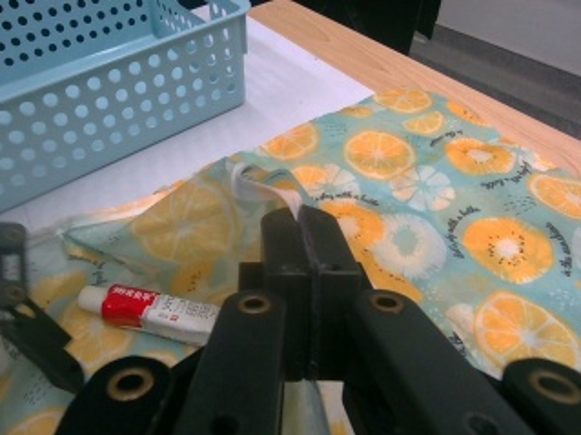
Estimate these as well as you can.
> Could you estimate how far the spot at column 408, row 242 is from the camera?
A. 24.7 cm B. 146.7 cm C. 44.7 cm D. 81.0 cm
A. 24.7 cm
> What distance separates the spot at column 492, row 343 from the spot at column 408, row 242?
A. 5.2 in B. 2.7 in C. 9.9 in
B. 2.7 in
